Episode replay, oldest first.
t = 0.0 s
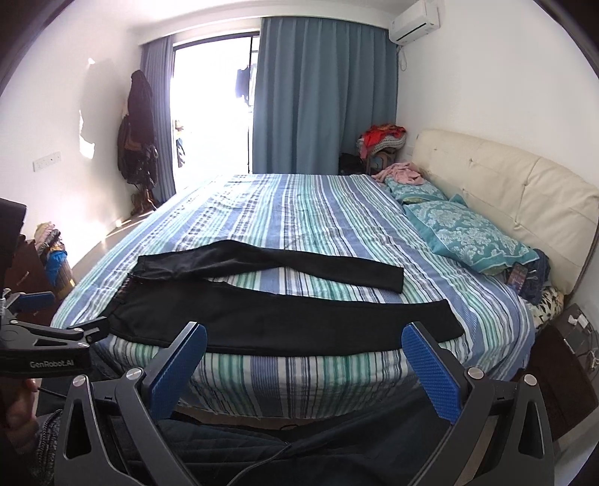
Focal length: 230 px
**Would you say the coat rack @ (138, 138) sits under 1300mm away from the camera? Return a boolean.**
false

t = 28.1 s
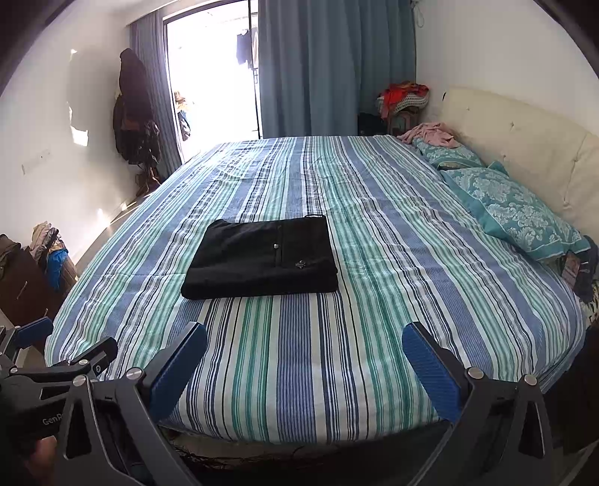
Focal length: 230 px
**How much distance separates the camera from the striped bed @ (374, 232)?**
626mm

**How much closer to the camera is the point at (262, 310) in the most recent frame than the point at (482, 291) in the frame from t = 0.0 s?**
188mm

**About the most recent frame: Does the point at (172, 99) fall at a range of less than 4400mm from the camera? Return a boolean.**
true

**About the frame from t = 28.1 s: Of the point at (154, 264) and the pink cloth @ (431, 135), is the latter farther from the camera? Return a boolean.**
true

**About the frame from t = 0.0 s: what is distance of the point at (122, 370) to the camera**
396mm

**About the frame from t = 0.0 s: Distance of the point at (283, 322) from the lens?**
501mm

